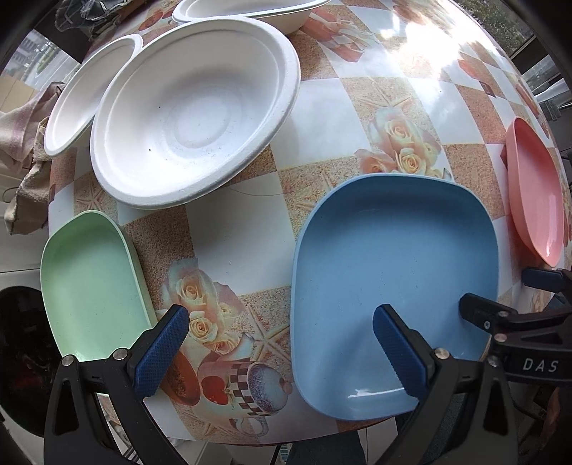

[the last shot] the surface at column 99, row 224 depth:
122 millimeters.
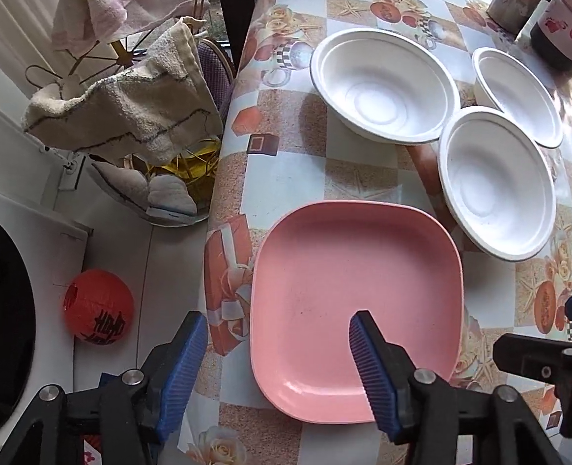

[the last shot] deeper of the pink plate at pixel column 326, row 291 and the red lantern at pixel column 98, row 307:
The red lantern.
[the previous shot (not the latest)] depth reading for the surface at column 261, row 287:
131 millimeters.
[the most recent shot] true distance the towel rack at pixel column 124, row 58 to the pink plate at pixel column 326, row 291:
496 millimeters.
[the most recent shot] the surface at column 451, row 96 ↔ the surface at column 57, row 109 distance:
449 millimeters.
